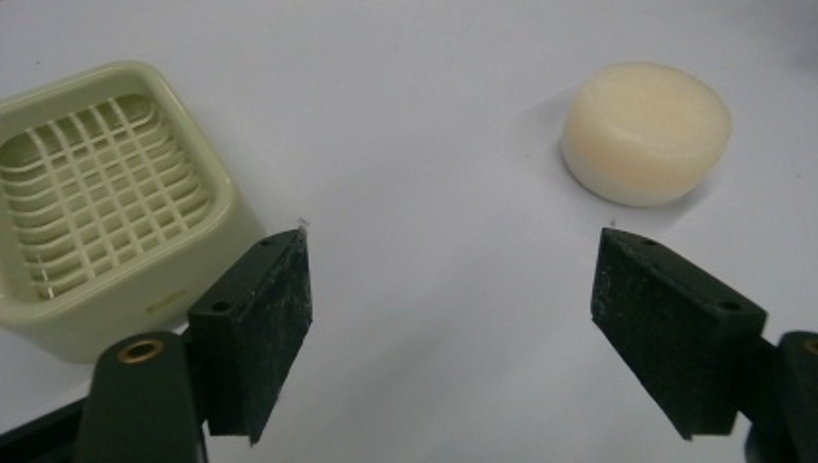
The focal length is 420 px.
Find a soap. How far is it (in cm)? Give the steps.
Location: (647, 132)
Edge pixels: (571, 104), (713, 165)
Apparent span = √((713 - 571)² + (165 - 104)²) = 155 px
Real span ≈ 6.1 cm
Distance from the camera = focal length · real span / apparent span = 420 · 6.1 / 155 = 16.5 cm
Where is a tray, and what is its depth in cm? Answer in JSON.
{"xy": [107, 207], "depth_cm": 17.1}
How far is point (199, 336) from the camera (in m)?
0.066
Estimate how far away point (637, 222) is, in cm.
18.5
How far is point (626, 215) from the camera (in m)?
0.187
